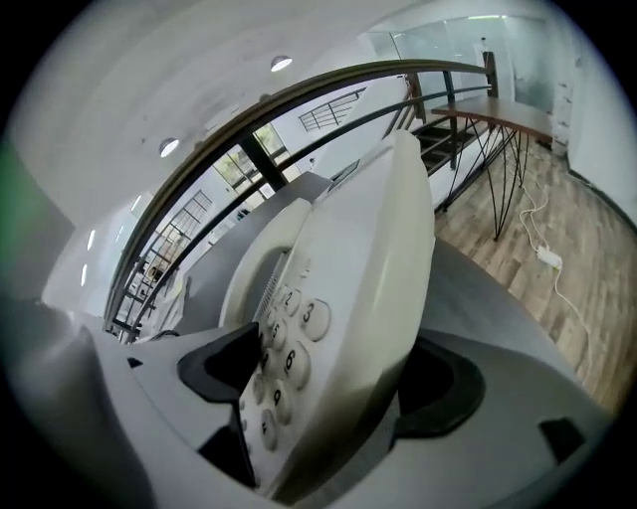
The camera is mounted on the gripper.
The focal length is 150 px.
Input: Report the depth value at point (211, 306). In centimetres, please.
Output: Around 28.7 cm.
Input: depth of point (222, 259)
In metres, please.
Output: The depth is 0.382 m.
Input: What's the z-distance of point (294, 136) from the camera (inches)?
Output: 234.5 in, roughly.
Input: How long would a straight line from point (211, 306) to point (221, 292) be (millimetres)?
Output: Looks like 41 mm.
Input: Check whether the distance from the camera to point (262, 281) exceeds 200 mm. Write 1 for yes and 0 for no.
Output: 1
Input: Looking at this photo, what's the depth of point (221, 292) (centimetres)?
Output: Roughly 29.8 cm from the viewpoint.
